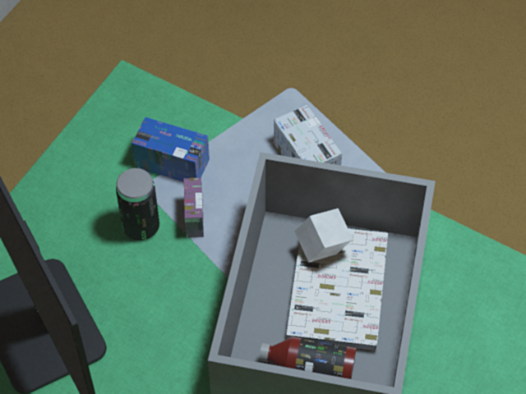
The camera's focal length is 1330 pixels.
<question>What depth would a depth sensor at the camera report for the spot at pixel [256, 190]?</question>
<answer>About 2.22m.</answer>
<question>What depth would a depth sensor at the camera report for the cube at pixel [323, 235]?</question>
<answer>About 2.25m.</answer>
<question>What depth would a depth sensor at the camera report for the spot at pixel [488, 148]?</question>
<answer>About 3.41m.</answer>
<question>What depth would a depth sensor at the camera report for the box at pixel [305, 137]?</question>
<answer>About 2.40m.</answer>
